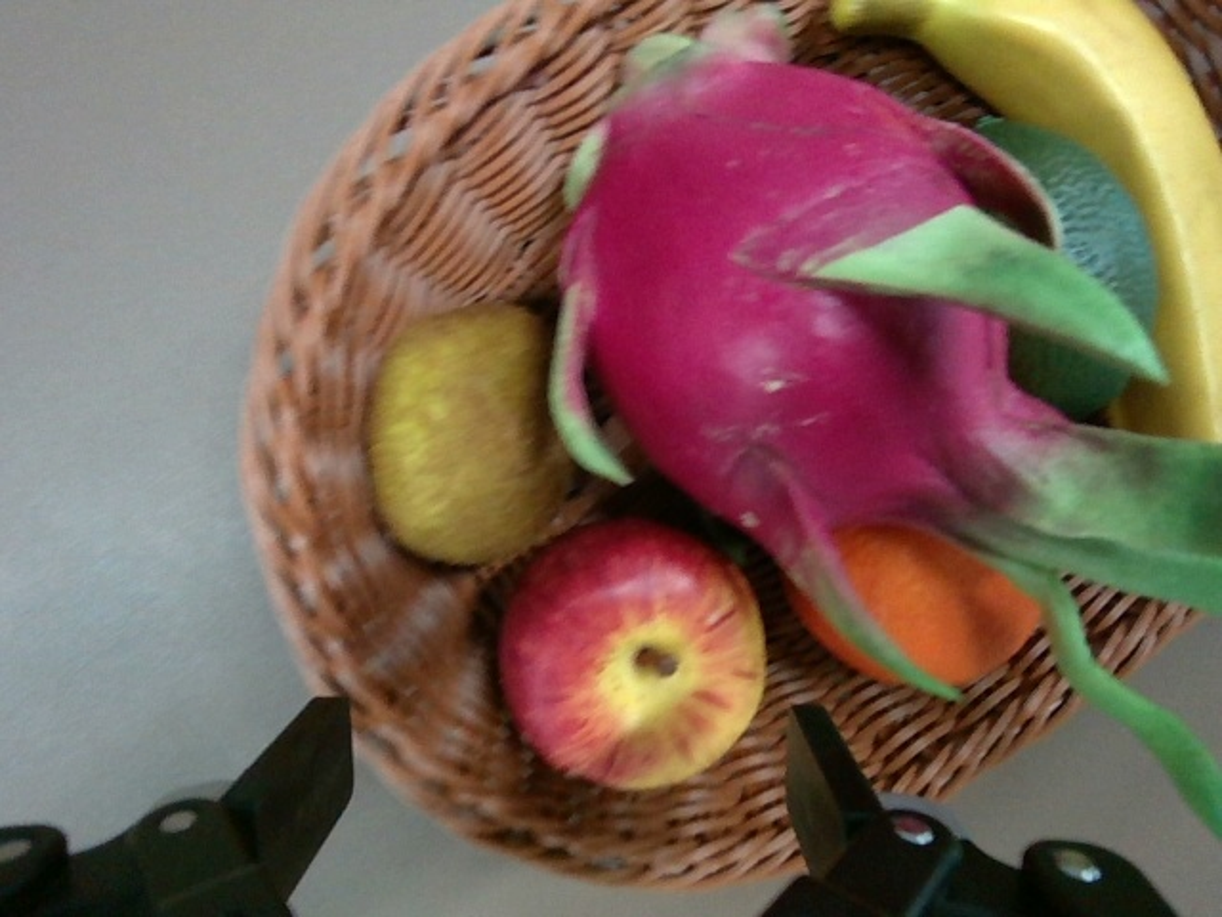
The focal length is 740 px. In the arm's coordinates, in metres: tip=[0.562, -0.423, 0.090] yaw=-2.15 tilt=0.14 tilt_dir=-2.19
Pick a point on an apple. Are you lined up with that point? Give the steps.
Apple: at (634, 652)
Where the gripper would land: (564, 713)
Error right in the picture ~ 0.017 m
Error up in the picture ~ 0.014 m
Picture right, in the arm's axes = (cos(yaw), sin(yaw)) = (cos(-2.15), sin(-2.15)) = (-0.547, -0.837)
Picture up, in the arm's axes = (-sin(yaw), cos(yaw)) = (0.837, -0.547)
Move = error right * picture right + error up * picture up = 0.017 * (-0.547, -0.837) + 0.014 * (0.837, -0.547) = (0.002, -0.022) m
Goal = tip + move = (0.562, -0.423) + (0.002, -0.022) = (0.564, -0.445) m
Length of the move = sqrt(0.002**2 + (-0.022)**2) = 0.022 m
Lined up (within 0.02 m)? 0.022 >= 0.02, so no
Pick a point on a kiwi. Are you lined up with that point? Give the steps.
Kiwi: at (459, 438)
Where the gripper would land: (564, 713)
Error right in the picture ~ -0.024 m
Error up in the picture ~ 0.068 m
Picture right, in the arm's axes = (cos(yaw), sin(yaw)) = (cos(-2.15), sin(-2.15)) = (-0.547, -0.837)
Picture up, in the arm's axes = (-sin(yaw), cos(yaw)) = (0.837, -0.547)
Move = error right * picture right + error up * picture up = -0.024 * (-0.547, -0.837) + 0.068 * (0.837, -0.547) = (0.070, -0.017) m
Goal = tip + move = (0.562, -0.423) + (0.070, -0.017) = (0.632, -0.440) m
Length of the move = sqrt(0.070**2 + (-0.017)**2) = 0.072 m
Lined up (within 0.02 m)? 0.072 >= 0.02, so no
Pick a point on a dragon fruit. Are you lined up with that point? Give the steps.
Dragon fruit: at (802, 365)
Where the gripper would land: (564, 713)
Error right in the picture ~ 0.046 m
Error up in the picture ~ 0.083 m
Picture right, in the arm's axes = (cos(yaw), sin(yaw)) = (cos(-2.15), sin(-2.15)) = (-0.547, -0.837)
Picture up, in the arm's axes = (-sin(yaw), cos(yaw)) = (0.837, -0.547)
Move = error right * picture right + error up * picture up = 0.046 * (-0.547, -0.837) + 0.083 * (0.837, -0.547) = (0.044, -0.084) m
Goal = tip + move = (0.562, -0.423) + (0.044, -0.084) = (0.606, -0.507) m
Length of the move = sqrt(0.044**2 + (-0.084)**2) = 0.095 m
Lined up (within 0.02 m)? 0.095 >= 0.02, so no
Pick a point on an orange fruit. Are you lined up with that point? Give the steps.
Orange fruit: at (917, 602)
Where the gripper would land: (564, 713)
Error right in the picture ~ 0.093 m
Error up in the picture ~ 0.022 m
Picture right, in the arm's axes = (cos(yaw), sin(yaw)) = (cos(-2.15), sin(-2.15)) = (-0.547, -0.837)
Picture up, in the arm's axes = (-sin(yaw), cos(yaw)) = (0.837, -0.547)
Move = error right * picture right + error up * picture up = 0.093 * (-0.547, -0.837) + 0.022 * (0.837, -0.547) = (-0.032, -0.090) m
Goal = tip + move = (0.562, -0.423) + (-0.032, -0.090) = (0.530, -0.513) m
Length of the move = sqrt((-0.032)**2 + (-0.090)**2) = 0.096 m
Lined up (within 0.02 m)? 0.096 >= 0.02, so no
